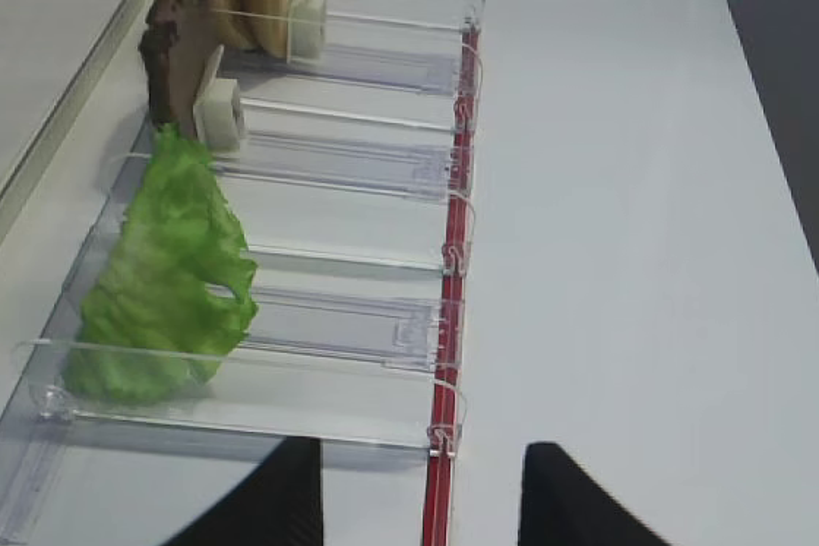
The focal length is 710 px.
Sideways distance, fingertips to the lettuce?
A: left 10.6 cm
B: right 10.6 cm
A: left 10.6 cm
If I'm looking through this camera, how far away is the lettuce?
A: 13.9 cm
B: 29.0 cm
B: 29.0 cm
